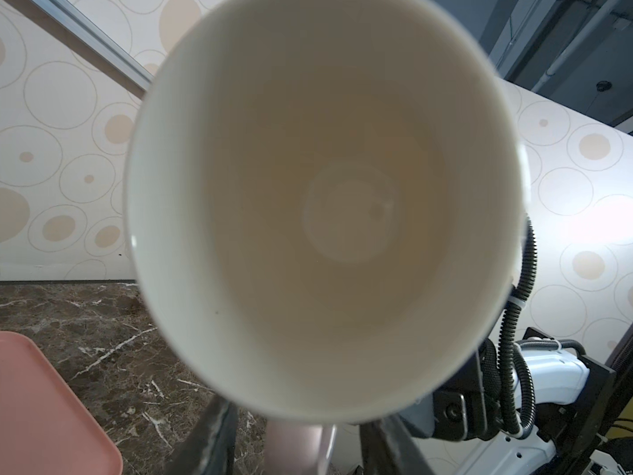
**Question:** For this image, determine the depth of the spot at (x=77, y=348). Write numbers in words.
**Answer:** forty-eight centimetres

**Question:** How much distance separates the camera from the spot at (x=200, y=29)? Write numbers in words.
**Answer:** seven centimetres

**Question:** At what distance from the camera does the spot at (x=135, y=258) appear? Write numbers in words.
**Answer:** six centimetres

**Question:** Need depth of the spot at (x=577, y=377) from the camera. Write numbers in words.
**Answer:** thirty-seven centimetres

